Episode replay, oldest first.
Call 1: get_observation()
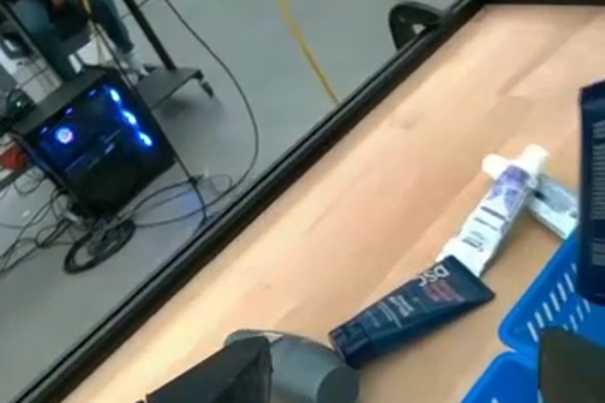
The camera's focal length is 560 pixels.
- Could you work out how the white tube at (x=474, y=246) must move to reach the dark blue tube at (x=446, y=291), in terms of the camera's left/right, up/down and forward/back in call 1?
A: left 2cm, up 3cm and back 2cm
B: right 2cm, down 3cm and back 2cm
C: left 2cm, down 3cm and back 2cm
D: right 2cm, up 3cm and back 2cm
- C
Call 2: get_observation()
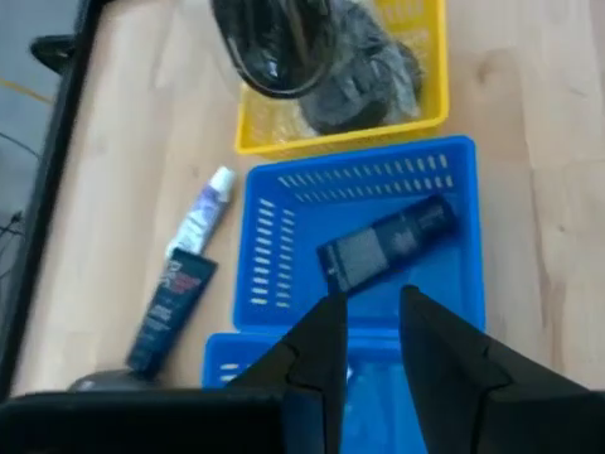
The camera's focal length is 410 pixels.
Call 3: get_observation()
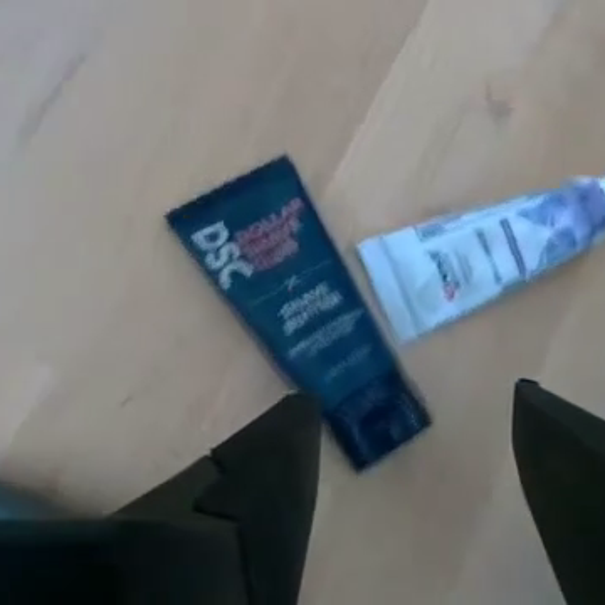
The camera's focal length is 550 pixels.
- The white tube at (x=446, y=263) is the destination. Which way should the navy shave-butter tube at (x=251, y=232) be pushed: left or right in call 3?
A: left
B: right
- B
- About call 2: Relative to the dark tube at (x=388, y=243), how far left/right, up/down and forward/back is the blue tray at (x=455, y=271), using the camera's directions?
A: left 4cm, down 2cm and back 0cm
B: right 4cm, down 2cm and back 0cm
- B
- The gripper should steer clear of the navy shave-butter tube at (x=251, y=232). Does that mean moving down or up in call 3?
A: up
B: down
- B
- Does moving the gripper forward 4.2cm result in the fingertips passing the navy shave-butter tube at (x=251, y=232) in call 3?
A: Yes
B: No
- B
